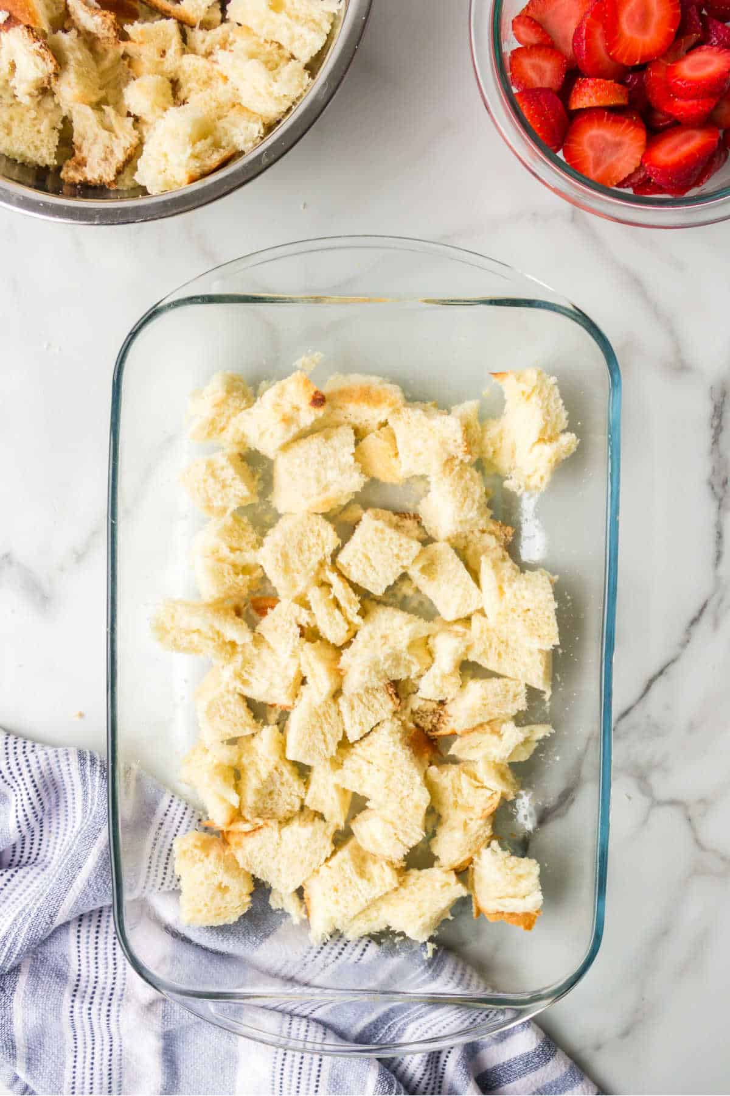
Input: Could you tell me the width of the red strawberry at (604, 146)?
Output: ~0.033 metres
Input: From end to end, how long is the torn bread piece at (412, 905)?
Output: ~0.062 metres
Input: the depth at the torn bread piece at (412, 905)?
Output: ~0.608 metres
